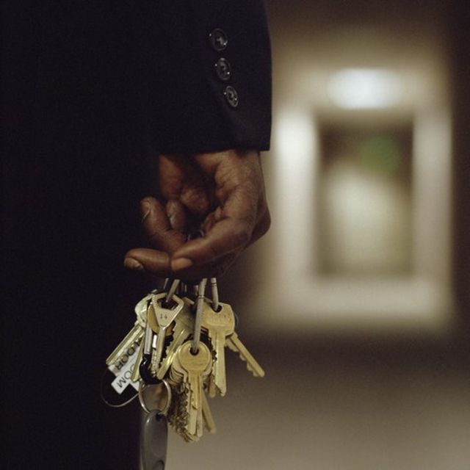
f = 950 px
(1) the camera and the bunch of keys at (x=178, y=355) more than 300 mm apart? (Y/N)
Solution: Y
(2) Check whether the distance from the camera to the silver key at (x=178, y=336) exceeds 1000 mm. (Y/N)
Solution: N
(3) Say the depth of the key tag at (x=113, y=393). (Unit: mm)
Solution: 622 mm
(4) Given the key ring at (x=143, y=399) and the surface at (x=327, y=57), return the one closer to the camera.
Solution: The key ring at (x=143, y=399)
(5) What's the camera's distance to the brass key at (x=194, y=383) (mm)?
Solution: 548 mm
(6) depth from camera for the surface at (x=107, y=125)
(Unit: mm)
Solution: 639 mm
